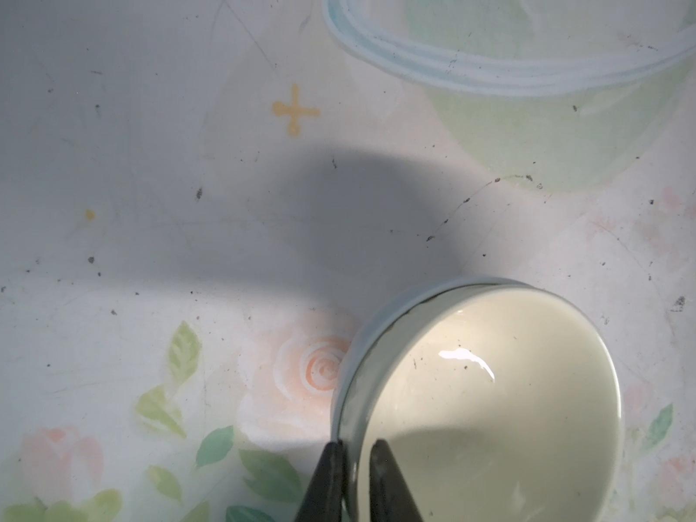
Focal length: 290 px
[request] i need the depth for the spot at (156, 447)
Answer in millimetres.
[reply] 160 millimetres
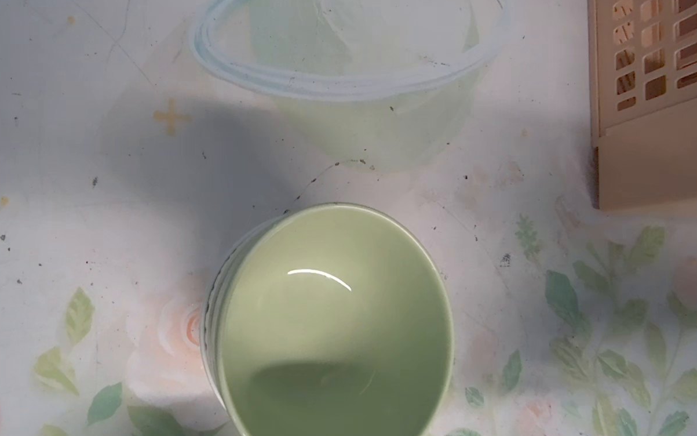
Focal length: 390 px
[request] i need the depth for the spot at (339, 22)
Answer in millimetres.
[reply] 310 millimetres
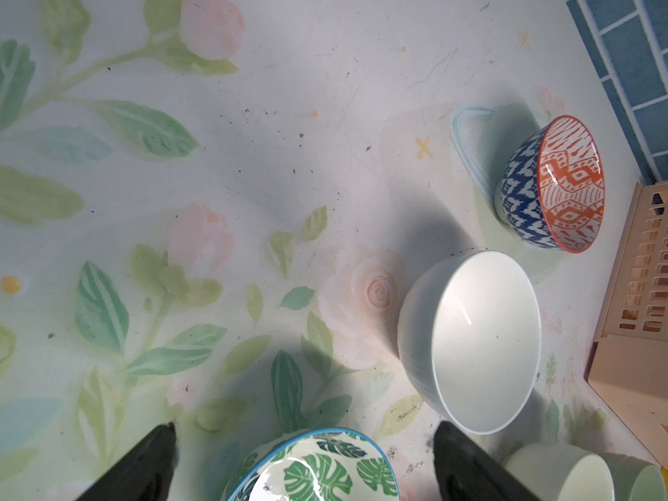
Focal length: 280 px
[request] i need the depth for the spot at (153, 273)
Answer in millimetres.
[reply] 156 millimetres
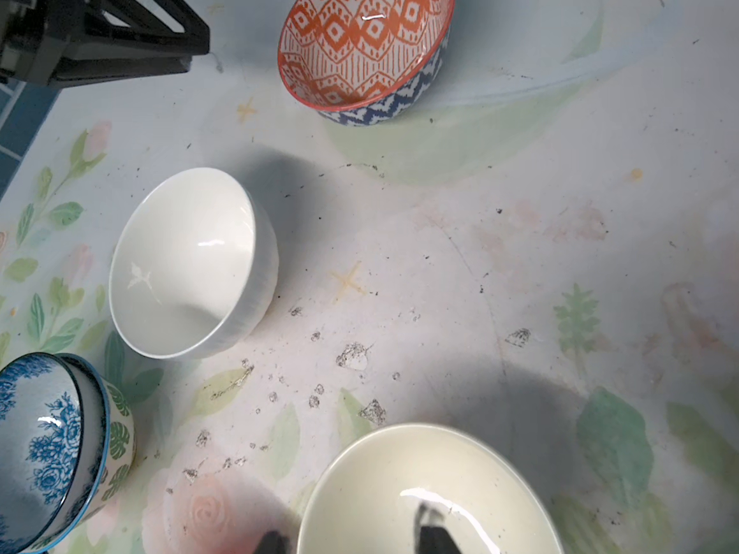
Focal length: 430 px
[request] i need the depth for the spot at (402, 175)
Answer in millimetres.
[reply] 307 millimetres
